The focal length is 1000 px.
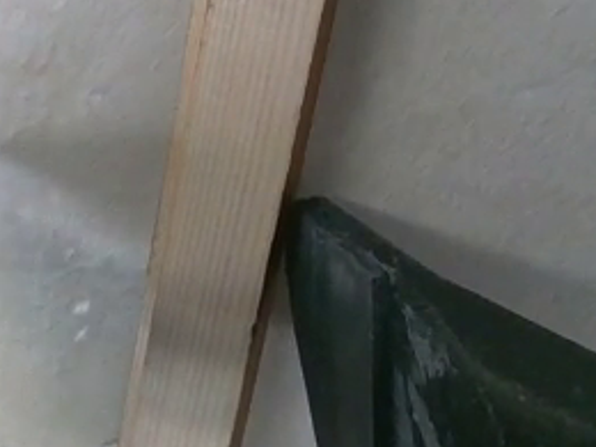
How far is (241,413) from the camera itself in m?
0.162

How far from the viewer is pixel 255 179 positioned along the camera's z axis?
140 mm

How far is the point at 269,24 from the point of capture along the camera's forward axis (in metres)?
0.131

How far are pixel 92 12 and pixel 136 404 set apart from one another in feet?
0.202

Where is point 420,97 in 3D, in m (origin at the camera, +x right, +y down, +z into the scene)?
(0.017, -0.018, 0.147)

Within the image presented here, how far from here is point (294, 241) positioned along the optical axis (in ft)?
0.489

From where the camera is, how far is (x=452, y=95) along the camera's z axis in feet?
0.480

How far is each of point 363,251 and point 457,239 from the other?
0.035 metres

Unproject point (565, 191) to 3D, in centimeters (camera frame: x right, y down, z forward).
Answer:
(3.6, -0.5, 14.9)

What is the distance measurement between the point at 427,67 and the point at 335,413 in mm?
50

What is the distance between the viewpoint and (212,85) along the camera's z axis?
13.5 centimetres

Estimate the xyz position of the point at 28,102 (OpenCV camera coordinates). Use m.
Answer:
(-0.044, -0.019, 0.156)

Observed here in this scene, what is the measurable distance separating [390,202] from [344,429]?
41mm

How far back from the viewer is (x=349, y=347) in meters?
0.122

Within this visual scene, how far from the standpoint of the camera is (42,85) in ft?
0.509

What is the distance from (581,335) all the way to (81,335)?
7.8 centimetres

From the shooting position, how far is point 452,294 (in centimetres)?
11.1
